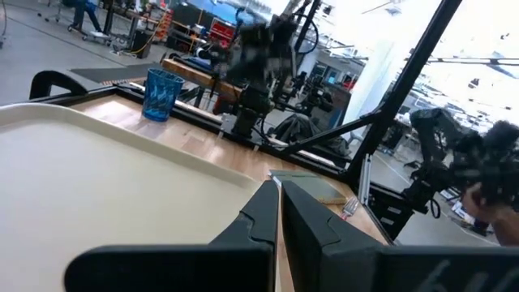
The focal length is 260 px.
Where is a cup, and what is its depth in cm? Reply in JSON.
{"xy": [165, 83], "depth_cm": 64.2}
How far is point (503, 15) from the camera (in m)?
3.790
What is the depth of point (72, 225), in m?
0.290
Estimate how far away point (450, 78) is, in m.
4.278
